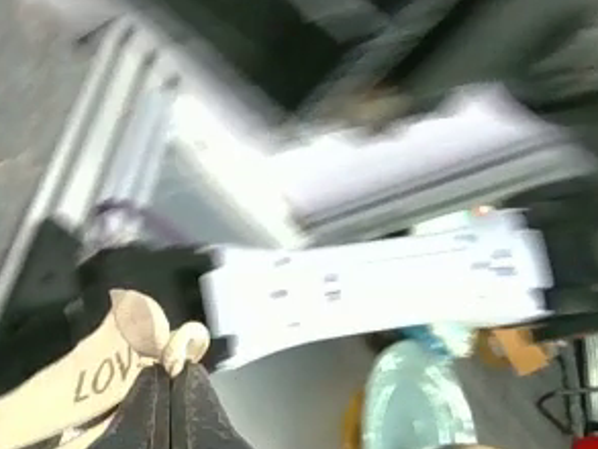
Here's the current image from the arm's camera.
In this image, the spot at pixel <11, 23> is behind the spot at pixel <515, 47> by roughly 41.4 centimeters.
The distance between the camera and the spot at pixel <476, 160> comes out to 76.0 centimeters.
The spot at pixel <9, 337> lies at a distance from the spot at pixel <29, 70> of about 20.7 centimeters.
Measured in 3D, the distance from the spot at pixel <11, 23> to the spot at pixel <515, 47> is 49.5 centimeters.
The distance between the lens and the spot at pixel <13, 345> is 46.3 centimeters.
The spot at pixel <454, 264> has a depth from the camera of 45.2 centimeters.
